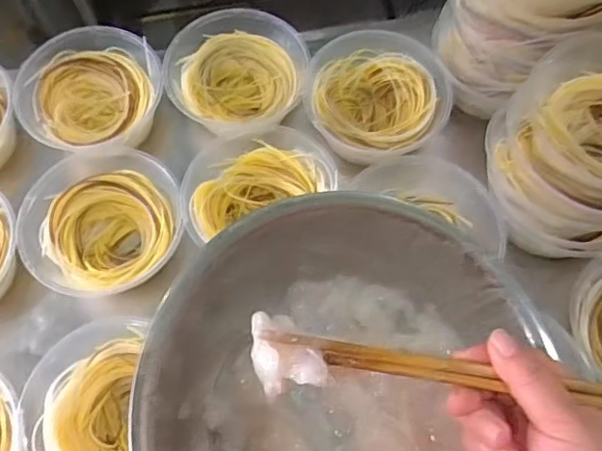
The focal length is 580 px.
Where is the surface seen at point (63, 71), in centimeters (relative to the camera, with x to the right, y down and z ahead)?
(-28.8, -18.6, 69.8)

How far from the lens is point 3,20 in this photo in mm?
1493

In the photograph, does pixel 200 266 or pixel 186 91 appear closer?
pixel 200 266

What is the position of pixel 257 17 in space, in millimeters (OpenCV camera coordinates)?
(-52, -248, 692)

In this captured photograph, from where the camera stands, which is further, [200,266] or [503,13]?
[503,13]

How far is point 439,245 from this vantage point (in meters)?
0.410

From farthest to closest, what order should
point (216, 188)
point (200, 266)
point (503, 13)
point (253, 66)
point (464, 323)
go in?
point (253, 66)
point (216, 188)
point (503, 13)
point (464, 323)
point (200, 266)

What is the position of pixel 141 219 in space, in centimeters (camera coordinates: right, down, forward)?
(-17.8, -0.7, 64.2)

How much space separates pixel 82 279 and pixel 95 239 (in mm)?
53

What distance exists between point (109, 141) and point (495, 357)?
1.589 ft

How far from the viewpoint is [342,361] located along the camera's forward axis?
0.331 metres

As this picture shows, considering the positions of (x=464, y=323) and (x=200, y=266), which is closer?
(x=200, y=266)

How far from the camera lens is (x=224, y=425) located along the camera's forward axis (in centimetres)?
41.2

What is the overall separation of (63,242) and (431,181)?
0.455 metres

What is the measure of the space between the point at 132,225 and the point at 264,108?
212 mm

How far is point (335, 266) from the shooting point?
1.470 feet

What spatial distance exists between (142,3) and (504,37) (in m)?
1.612

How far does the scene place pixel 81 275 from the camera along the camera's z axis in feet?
1.985

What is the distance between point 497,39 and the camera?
0.596 metres

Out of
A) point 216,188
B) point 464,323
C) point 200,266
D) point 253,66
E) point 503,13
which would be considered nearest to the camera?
point 200,266

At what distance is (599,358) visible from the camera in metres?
0.554

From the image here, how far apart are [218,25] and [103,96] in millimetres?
171

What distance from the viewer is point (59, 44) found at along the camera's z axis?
0.688m
